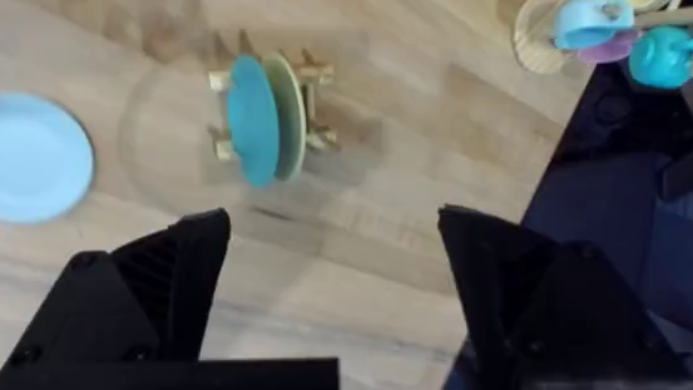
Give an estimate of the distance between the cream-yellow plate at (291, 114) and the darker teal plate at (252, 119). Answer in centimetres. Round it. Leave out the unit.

5

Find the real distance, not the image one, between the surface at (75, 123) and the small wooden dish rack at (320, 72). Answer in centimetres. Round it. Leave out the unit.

23

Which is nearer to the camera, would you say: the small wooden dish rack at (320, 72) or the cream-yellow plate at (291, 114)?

cream-yellow plate

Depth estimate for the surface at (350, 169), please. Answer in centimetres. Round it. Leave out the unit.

52

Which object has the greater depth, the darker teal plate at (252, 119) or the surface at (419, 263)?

surface at (419, 263)

